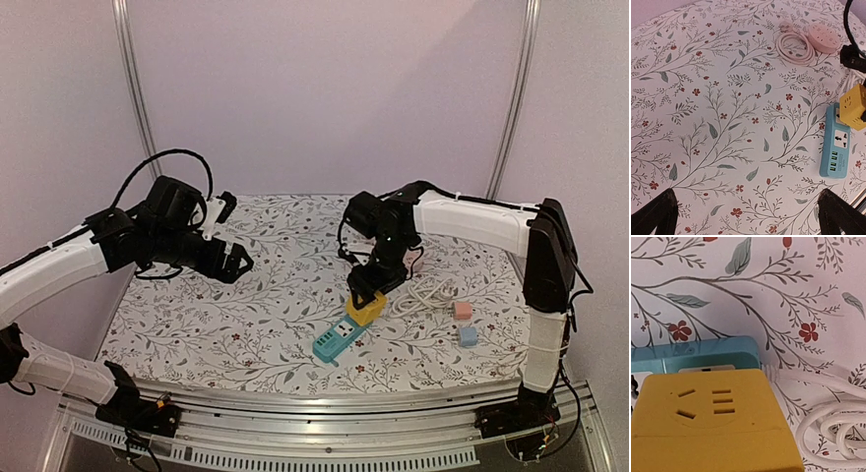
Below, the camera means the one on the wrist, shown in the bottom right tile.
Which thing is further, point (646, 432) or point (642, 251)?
point (642, 251)

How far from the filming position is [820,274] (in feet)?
0.49

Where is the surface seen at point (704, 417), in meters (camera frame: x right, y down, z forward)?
(-0.015, 0.022, 0.083)

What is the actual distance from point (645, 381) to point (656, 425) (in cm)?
2.9

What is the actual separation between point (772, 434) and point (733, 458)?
0.02 m

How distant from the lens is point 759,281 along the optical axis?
0.496ft

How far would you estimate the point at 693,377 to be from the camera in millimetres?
105

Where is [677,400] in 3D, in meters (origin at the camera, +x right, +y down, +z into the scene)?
(-0.027, 0.018, 0.089)

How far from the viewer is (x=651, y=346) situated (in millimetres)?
159

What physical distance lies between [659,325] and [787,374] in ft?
0.32

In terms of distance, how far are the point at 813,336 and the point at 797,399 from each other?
0.160 ft

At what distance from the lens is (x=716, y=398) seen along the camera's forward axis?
9.3 centimetres

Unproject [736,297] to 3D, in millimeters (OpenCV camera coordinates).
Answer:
(-7, -37, 154)

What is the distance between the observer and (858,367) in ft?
0.56

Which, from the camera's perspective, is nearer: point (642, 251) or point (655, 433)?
point (655, 433)

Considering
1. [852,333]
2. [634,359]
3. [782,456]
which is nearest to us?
[782,456]

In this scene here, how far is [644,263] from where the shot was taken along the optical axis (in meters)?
0.14

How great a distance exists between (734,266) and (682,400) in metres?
0.10

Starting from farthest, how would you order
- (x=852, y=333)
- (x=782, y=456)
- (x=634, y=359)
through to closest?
(x=852, y=333) > (x=634, y=359) > (x=782, y=456)

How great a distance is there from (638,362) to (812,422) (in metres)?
0.13

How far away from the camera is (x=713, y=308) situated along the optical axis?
0.512 ft

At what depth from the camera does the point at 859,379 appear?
0.575 feet

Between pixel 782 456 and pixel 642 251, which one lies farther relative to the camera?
pixel 642 251
